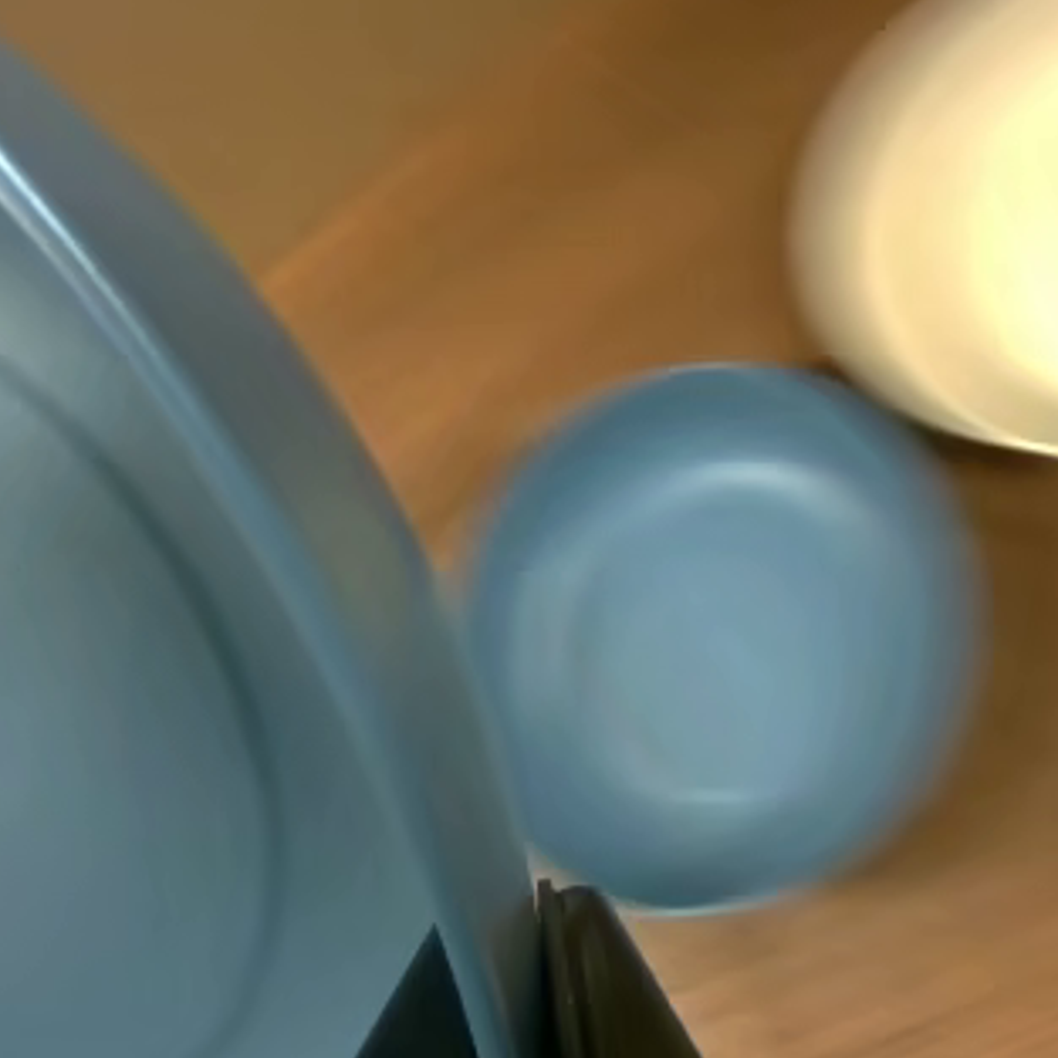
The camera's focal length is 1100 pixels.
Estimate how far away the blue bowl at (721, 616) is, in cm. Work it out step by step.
Physical size ≈ 20.3 cm
Edges: (651, 378), (809, 885)
Size in the image = √((809 − 651)² + (885 − 378)²) = 531 px
Depth = focal length × physical size ÷ size in the image = 1100 × 20.3 ÷ 531 = 42.1 cm
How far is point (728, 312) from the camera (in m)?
0.472
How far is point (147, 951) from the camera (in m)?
0.119
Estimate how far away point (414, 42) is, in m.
0.590
